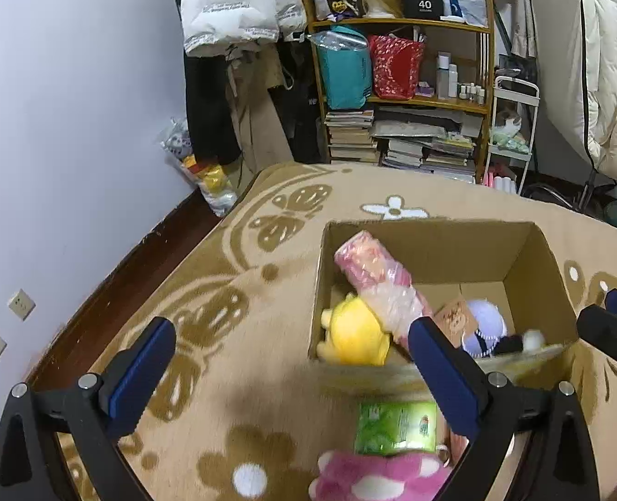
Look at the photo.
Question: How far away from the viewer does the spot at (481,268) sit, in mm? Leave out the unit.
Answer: 309

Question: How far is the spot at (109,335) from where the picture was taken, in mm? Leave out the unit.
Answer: 902

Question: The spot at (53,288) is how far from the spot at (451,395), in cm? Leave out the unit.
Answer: 118.5

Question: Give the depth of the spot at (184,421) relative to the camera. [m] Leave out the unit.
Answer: 0.257

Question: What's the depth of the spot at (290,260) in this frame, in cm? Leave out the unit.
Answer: 40.0

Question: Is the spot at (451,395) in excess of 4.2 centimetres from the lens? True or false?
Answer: true

